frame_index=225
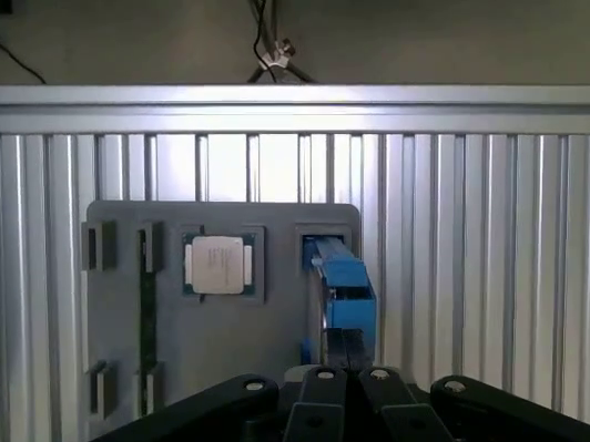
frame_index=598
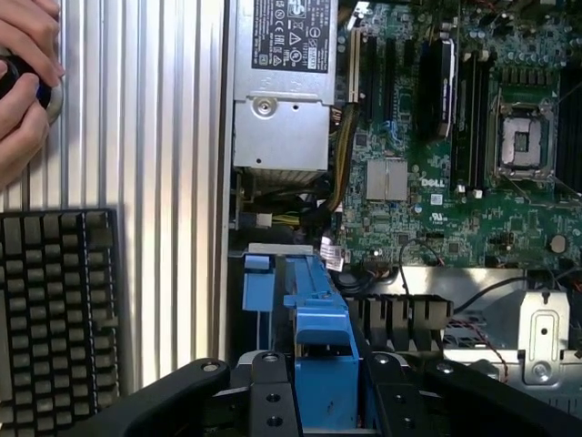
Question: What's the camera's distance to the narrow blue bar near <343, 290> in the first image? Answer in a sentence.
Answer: The camera depth at the narrow blue bar near <343, 290> in the first image is 0.180 m.

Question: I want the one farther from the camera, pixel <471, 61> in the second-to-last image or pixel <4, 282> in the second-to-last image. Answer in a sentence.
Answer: Looking at pixel <471, 61> in the second-to-last image and pixel <4, 282> in the second-to-last image, the one further back is pixel <471, 61> in the second-to-last image.

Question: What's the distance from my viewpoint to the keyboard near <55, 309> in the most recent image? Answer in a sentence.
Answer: The camera sees the keyboard near <55, 309> in the most recent image at a depth of 0.362 m.

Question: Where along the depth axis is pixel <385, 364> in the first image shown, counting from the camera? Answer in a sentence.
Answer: The camera is separated from pixel <385, 364> in the first image shown by 0.337 m.

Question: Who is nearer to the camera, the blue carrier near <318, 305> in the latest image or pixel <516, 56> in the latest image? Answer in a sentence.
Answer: Measured from the camera, the closer of the blue carrier near <318, 305> in the latest image and pixel <516, 56> in the latest image is the blue carrier near <318, 305> in the latest image.

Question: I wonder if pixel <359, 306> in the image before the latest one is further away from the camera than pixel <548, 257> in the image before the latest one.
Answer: No

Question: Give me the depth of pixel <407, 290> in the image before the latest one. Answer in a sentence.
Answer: The camera is separated from pixel <407, 290> in the image before the latest one by 0.335 m.

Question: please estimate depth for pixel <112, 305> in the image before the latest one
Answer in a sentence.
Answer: Pixel <112, 305> in the image before the latest one sits 0.335 m from the camera.

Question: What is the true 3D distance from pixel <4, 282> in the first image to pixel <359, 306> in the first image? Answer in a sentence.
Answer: The Euclidean distance from pixel <4, 282> in the first image to pixel <359, 306> in the first image measures 0.301 m.

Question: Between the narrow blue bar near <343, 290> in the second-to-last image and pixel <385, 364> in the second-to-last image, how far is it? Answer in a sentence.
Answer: The narrow blue bar near <343, 290> in the second-to-last image lies at a distance from pixel <385, 364> in the second-to-last image of about 0.185 m.

